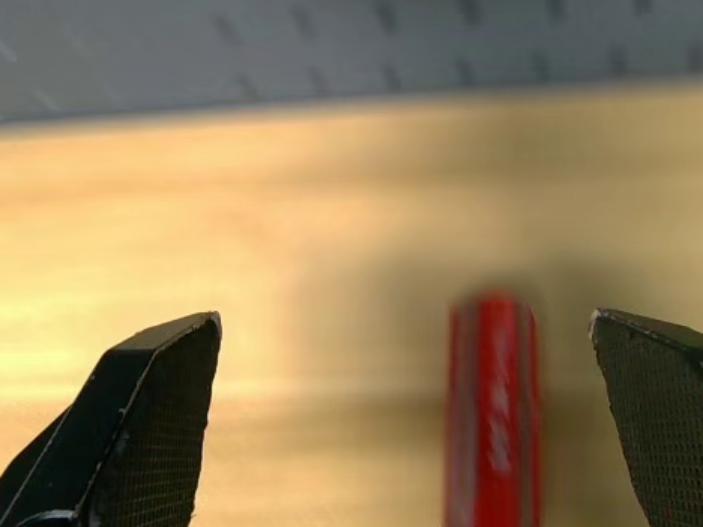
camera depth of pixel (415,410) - 16.6 centimeters
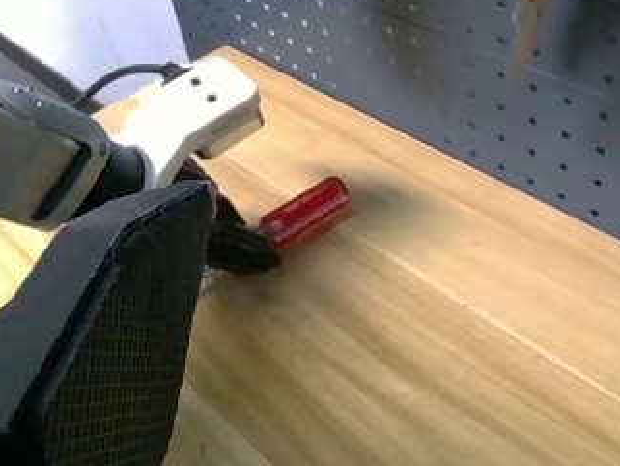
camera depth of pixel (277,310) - 46.8 centimeters
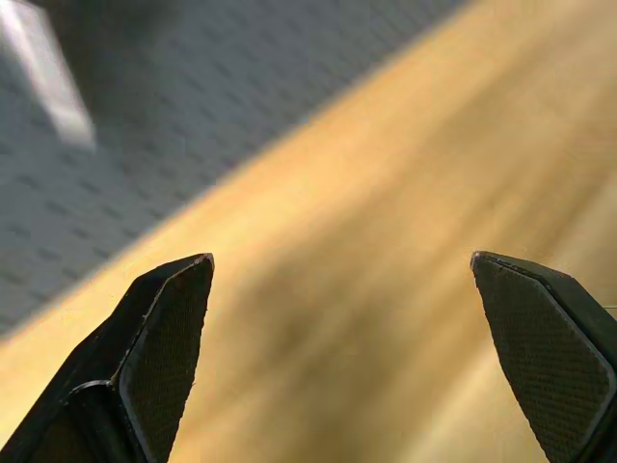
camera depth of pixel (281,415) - 20.3 centimeters
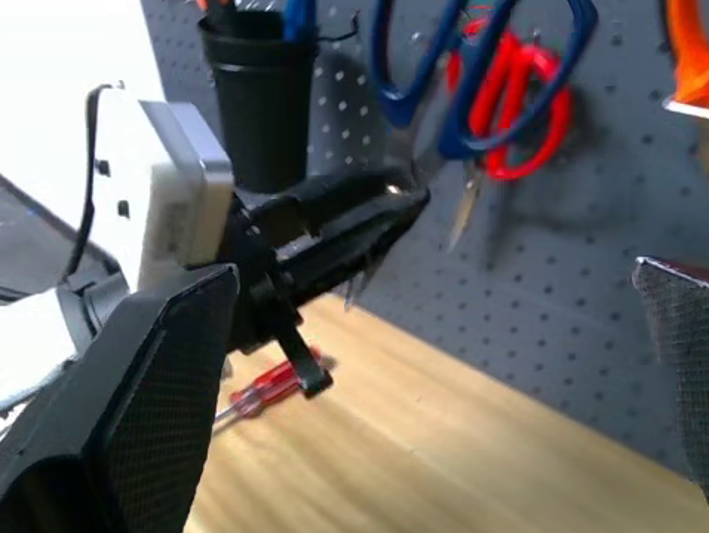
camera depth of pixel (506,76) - 32.1 centimeters
